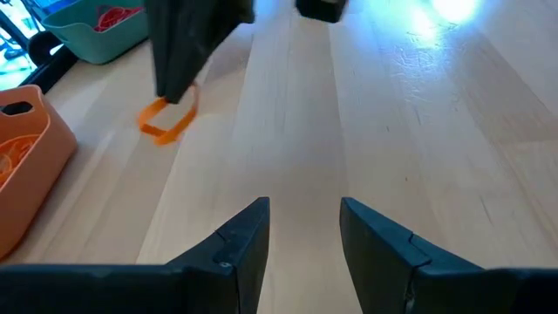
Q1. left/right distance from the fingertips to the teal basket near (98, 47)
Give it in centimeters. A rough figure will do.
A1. left 26 centimeters

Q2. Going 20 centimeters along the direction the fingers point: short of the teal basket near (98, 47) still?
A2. yes

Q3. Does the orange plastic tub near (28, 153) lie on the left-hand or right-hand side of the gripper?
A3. left

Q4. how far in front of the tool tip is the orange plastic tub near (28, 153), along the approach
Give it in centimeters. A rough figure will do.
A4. 11 centimeters

